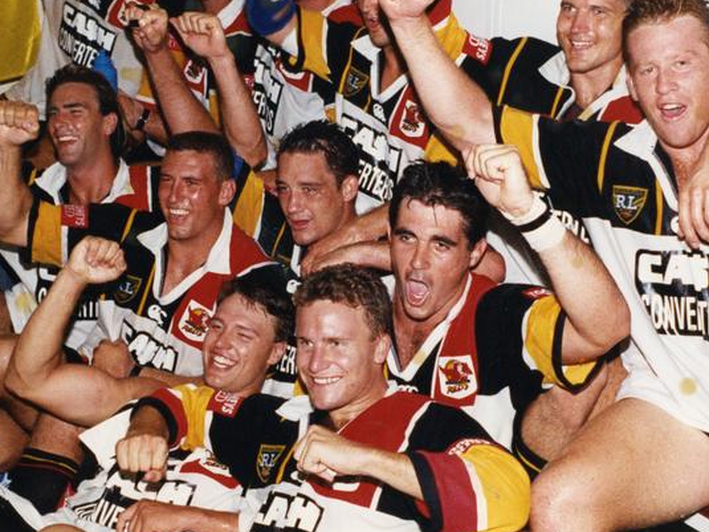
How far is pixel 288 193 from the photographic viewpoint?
3.21m

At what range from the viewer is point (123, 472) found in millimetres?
2580

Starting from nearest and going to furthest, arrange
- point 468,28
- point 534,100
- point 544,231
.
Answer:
1. point 544,231
2. point 534,100
3. point 468,28

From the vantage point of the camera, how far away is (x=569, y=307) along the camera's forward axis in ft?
7.42

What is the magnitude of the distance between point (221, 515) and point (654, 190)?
117 centimetres

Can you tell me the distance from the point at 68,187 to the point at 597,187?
5.76 ft

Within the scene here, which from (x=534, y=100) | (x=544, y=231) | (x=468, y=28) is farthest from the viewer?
(x=468, y=28)

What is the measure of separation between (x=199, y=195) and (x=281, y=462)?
950 millimetres

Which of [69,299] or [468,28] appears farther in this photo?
[468,28]

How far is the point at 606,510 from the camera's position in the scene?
226 cm

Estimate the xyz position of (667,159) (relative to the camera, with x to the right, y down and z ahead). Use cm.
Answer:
(68, -23, 243)

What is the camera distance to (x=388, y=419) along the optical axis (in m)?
2.34

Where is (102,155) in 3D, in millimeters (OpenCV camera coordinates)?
(-800, -349, 3446)

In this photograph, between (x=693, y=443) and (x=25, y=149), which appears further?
(x=25, y=149)

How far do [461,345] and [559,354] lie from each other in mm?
287

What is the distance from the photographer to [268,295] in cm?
272

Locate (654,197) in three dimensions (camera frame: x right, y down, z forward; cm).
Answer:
(65, -15, 243)

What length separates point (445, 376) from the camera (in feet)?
8.46

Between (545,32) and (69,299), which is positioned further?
(545,32)

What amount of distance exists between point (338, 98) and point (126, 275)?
105 cm

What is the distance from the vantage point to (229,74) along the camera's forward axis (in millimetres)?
3417

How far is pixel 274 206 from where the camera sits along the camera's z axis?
134 inches

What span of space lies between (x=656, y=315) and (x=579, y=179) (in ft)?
1.14
